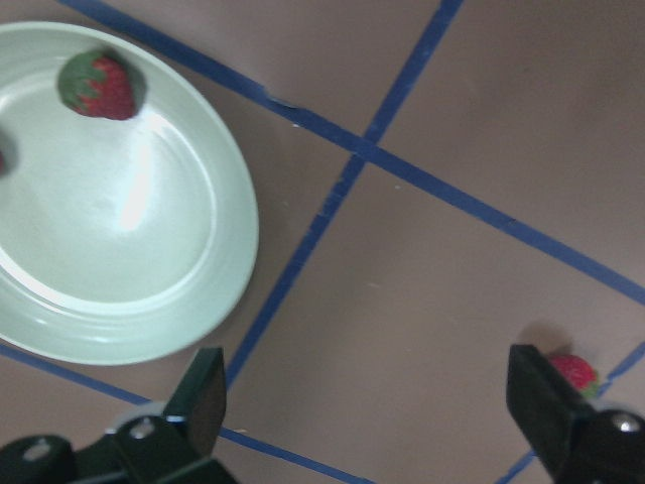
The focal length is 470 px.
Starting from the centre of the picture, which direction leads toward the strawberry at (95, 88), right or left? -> Left.
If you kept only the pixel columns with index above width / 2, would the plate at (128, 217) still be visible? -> No.
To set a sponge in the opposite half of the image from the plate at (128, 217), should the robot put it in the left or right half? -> Right.
